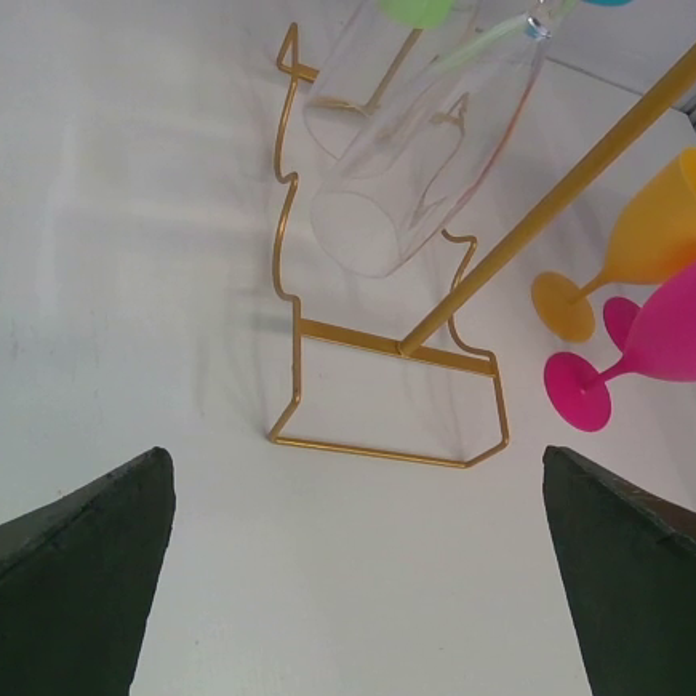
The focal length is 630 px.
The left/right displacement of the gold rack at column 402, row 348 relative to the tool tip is 1 in to the right.
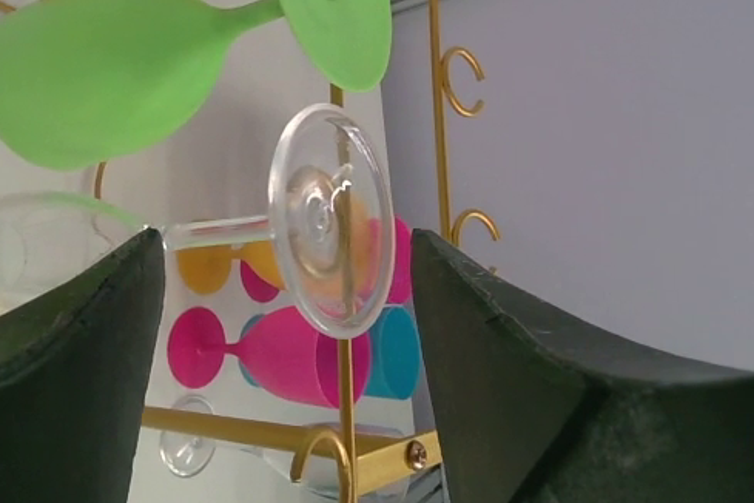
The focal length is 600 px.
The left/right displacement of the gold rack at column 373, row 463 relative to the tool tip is 1 in to the right.
